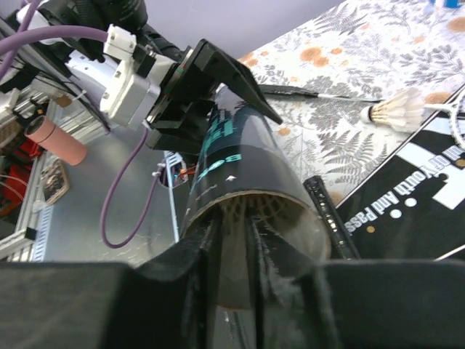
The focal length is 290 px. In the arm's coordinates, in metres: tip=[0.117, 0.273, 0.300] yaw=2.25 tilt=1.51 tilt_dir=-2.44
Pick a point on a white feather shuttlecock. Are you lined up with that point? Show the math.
White feather shuttlecock: pixel (401, 112)
Going straight down, the gripper lands at: (233, 216)
Offset right in the picture ≈ 0.164 m
Offset up in the picture ≈ 0.233 m
Picture right, in the arm's axes = (cos(yaw), sin(yaw)) = (cos(2.25), sin(2.25)) = (-0.628, 0.778)
Picture up, in the arm's axes = (-sin(yaw), cos(yaw)) = (-0.778, -0.628)
Move = offset right × picture right + offset up × picture up = 0.164 × (-0.628, 0.778) + 0.233 × (-0.778, -0.628) = (-0.284, -0.019) m
Goal = tip + move = (0.117, 0.273) + (-0.284, -0.019) = (-0.167, 0.254) m
Length of the move = √((-0.284)² + (-0.019)²) = 0.285 m
Lined up (within 0.02 m)? 0.285 ≥ 0.02, so no
